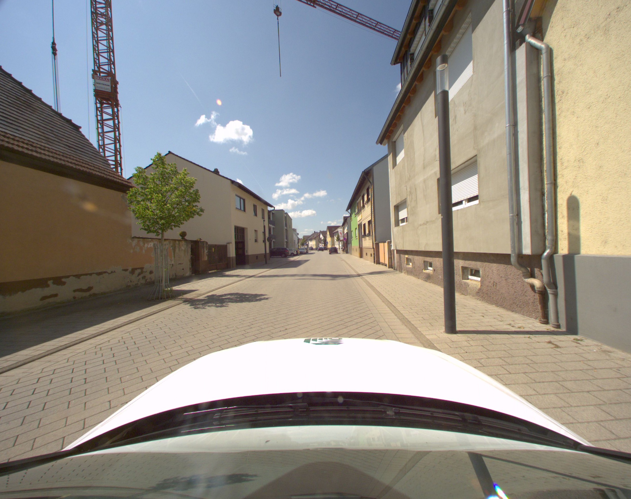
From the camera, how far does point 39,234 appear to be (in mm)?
6782

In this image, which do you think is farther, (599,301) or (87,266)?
(87,266)

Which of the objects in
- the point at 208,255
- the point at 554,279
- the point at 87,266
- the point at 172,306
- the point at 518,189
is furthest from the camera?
the point at 208,255

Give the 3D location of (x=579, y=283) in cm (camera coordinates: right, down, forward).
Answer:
(371, 50, 337)

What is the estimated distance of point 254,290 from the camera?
28.1 feet

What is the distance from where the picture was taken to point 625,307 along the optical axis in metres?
2.85

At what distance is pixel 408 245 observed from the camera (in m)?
10.0

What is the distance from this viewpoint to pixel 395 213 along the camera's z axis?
12.1 m

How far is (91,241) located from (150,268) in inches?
114

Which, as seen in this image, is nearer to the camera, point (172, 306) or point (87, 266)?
point (172, 306)

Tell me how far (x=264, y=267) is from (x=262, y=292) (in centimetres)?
1150

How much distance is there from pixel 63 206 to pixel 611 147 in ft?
41.1

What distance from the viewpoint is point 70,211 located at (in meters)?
7.64

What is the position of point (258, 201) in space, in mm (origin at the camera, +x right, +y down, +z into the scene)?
(-7109, -5348, 27467)

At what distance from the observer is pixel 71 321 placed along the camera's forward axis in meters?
5.38

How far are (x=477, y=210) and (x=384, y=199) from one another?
43.3 ft

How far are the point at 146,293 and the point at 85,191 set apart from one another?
4026mm

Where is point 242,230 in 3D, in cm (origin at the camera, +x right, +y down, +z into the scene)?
(-756, -166, 2311)

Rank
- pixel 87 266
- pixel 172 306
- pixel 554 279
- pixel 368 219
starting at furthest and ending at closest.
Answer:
1. pixel 368 219
2. pixel 87 266
3. pixel 172 306
4. pixel 554 279

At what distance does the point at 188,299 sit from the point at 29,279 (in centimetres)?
403

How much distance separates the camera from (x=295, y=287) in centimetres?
877

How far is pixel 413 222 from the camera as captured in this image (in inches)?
370

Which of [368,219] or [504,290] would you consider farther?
[368,219]
